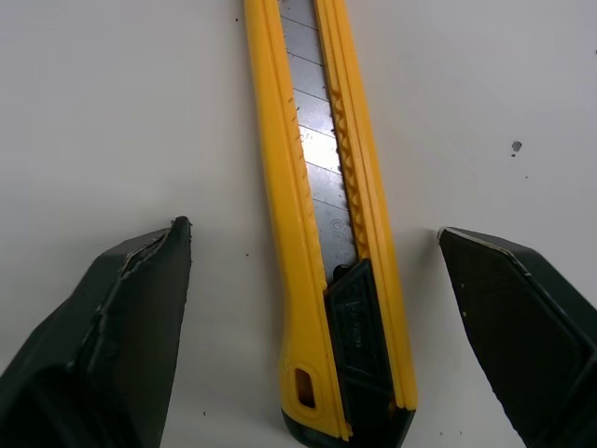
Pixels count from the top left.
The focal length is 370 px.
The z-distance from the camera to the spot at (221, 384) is ninety-seven millimetres.
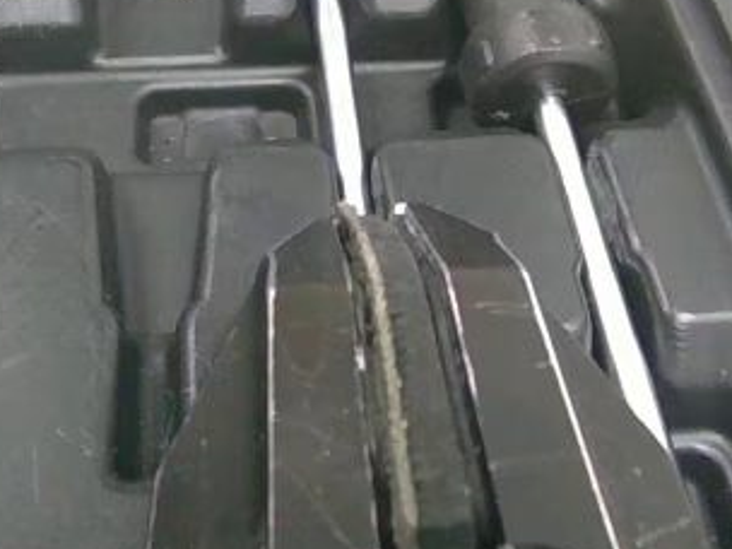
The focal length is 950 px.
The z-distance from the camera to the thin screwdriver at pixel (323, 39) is one hundred thirty-one millimetres.
